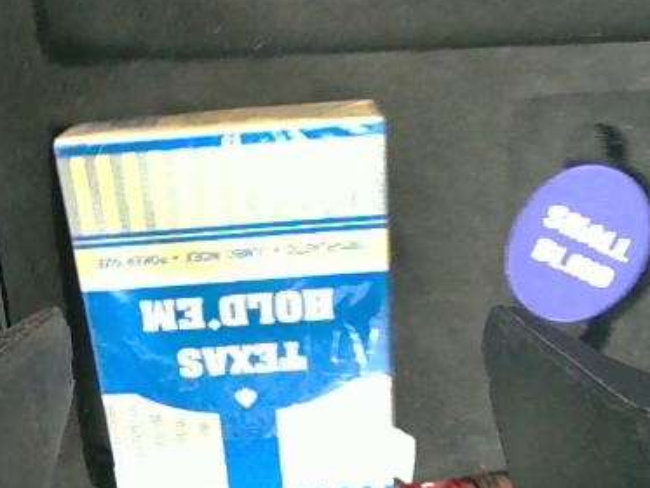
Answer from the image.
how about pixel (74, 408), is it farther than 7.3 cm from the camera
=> yes
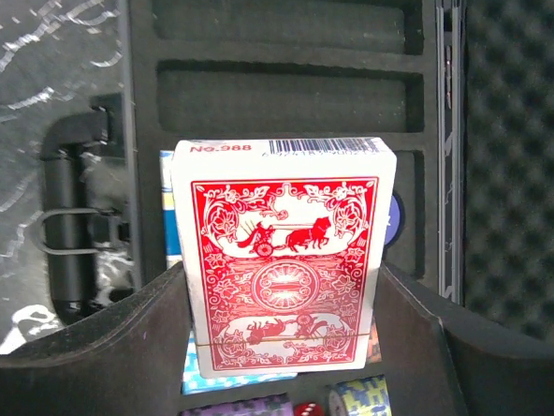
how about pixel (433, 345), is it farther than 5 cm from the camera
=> yes
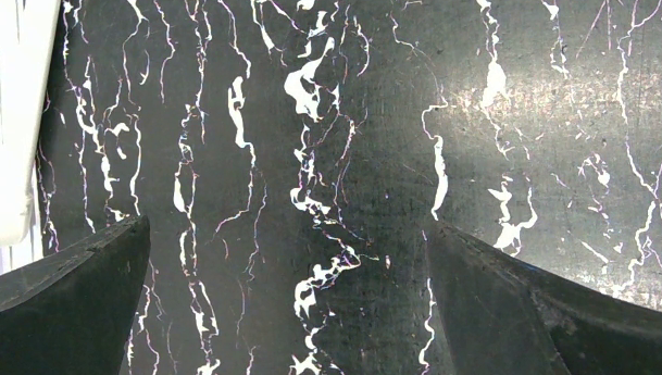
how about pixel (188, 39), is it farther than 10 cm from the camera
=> yes
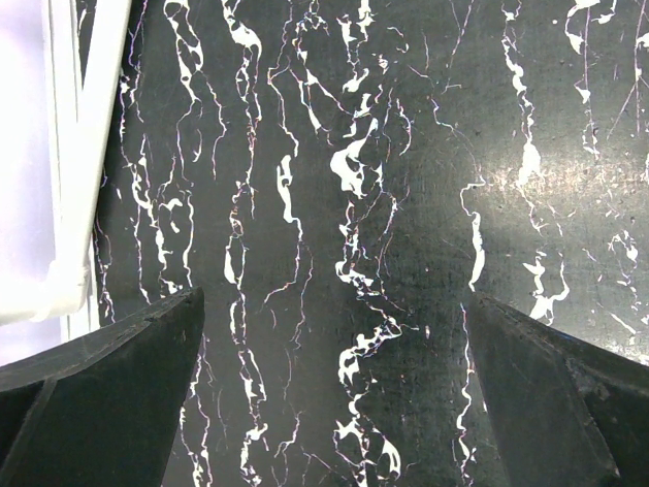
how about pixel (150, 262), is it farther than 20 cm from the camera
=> yes
